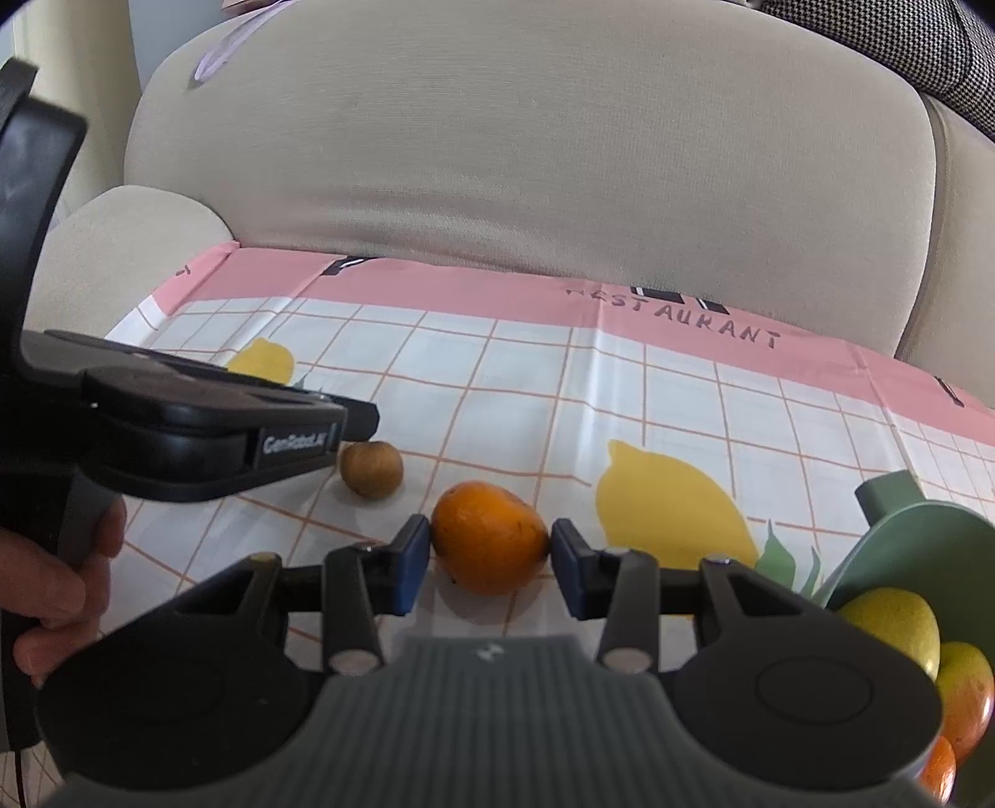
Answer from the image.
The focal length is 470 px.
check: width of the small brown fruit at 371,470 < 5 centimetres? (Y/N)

Y.

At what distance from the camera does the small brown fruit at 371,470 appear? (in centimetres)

20 centimetres.

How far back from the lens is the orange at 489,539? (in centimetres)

13 centimetres.

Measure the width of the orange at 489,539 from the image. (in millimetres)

38 millimetres.

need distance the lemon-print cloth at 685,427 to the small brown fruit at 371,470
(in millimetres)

166 millimetres.

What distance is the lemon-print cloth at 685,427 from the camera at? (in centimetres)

24 centimetres.

